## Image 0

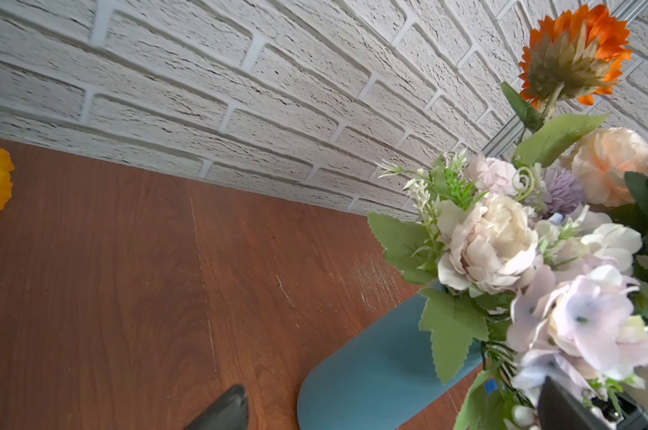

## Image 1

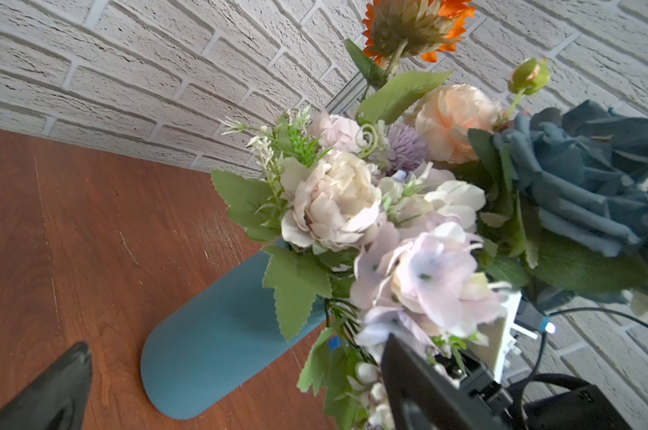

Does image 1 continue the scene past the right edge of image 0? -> yes
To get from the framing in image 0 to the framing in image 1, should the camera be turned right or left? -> right
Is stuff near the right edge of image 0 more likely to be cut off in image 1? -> no
